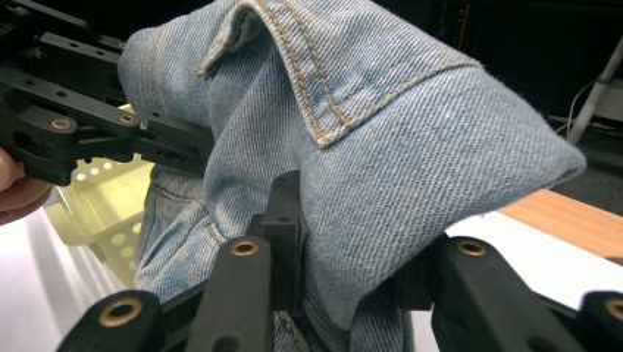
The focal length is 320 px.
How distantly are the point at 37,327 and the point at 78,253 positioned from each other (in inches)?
2.99

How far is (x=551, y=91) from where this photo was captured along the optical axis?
1.382 metres

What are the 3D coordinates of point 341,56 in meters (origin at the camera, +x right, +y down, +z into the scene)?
(0.007, -0.028, 0.075)

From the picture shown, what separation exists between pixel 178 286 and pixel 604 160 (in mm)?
1930

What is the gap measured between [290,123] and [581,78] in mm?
1655

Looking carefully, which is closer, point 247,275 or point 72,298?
point 247,275

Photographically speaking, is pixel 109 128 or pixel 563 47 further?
pixel 563 47

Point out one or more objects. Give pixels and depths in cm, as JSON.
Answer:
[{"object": "jeans", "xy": [382, 147], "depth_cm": 6.8}, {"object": "basket", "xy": [103, 213], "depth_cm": 34.6}]

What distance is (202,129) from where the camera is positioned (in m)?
0.139

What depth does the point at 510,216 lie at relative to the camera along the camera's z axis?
34.3 cm

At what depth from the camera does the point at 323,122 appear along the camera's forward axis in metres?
0.075

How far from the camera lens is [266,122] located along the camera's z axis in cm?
9.3

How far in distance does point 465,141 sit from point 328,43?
3.8 centimetres

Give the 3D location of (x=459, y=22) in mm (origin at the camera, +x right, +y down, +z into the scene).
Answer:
(768, -796, 1645)

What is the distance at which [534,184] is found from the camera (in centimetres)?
6.2

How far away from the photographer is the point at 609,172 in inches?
54.46

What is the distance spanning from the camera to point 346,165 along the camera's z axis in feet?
0.236

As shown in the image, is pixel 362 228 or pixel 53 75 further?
pixel 53 75
